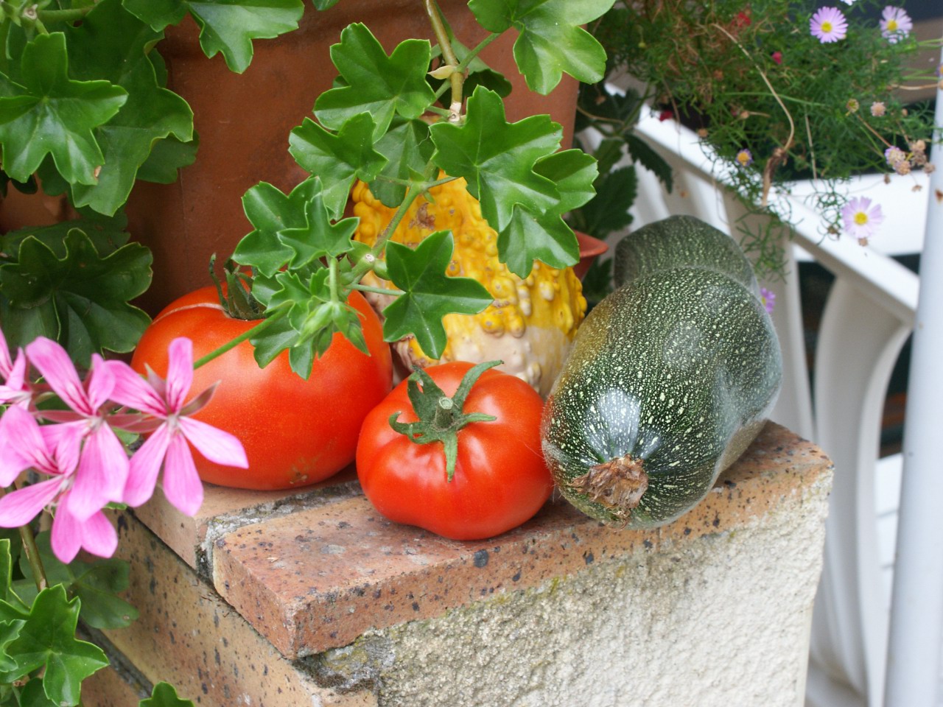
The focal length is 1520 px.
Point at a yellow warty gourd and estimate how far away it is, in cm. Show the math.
Pixel: (516, 303)
Edges: (357, 183), (563, 360)
Apparent size = √((563 - 357)² + (360 - 183)²) = 272 px
Actual size ≈ 11.7 cm
Depth = focal length × actual size / apparent size = 1520 × 11.7 / 272 = 65.4 cm
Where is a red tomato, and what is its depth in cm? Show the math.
Pixel: (275, 394)
Edges: (141, 342), (359, 428)
Apparent size = √((359 - 141)² + (428 - 342)²) = 234 px
Actual size ≈ 9.4 cm
Depth = focal length × actual size / apparent size = 1520 × 9.4 / 234 = 61.1 cm
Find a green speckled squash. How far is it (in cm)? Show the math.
Pixel: (663, 381)
Edges: (603, 519), (723, 234)
Apparent size = √((723 - 603)² + (519 - 234)²) = 309 px
Actual size ≈ 11.8 cm
Depth = focal length × actual size / apparent size = 1520 × 11.8 / 309 = 58.0 cm
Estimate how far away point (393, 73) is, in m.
0.554
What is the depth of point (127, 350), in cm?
61.6
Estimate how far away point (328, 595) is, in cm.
55.4
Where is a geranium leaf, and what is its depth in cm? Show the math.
Pixel: (499, 157)
Edges: (465, 120), (549, 208)
Apparent size = √((549 - 465)² + (208 - 120)²) = 122 px
Actual size ≈ 4.3 cm
Depth = focal length × actual size / apparent size = 1520 × 4.3 / 122 = 53.6 cm
